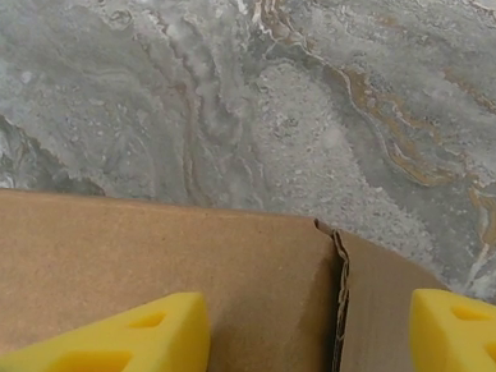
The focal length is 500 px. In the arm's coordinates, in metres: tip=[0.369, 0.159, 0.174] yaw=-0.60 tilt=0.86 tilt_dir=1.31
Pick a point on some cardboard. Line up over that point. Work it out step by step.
Cardboard: pixel (0, 270)
Going straight down, the gripper lands at: (312, 316)
Offset right in the picture ≈ -0.079 m
Offset up in the picture ≈ 0.011 m
Picture right, in the arm's axes = (cos(yaw), sin(yaw)) = (cos(-0.60), sin(-0.60)) = (0.825, -0.565)
Picture up, in the arm's axes = (-sin(yaw), cos(yaw)) = (0.565, 0.825)
Move = offset right · picture right + offset up · picture up = -0.079 · (0.825, -0.565) + 0.011 · (0.565, 0.825) = (-0.059, 0.054) m
Target = tip + move = (0.369, 0.159) + (-0.059, 0.054) = (0.310, 0.213) m
Distance to move = √((-0.059)² + 0.054²) = 0.080 m
Lined up before moving (within 0.02 m)? 0.080 ≥ 0.02, so no
